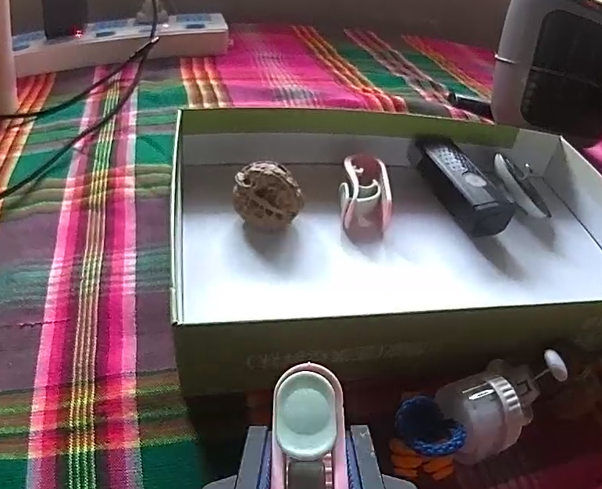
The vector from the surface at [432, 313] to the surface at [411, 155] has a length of 15.2 cm.
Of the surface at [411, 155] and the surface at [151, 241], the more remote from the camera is the surface at [411, 155].
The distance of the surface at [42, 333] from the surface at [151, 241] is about 6.5 cm.
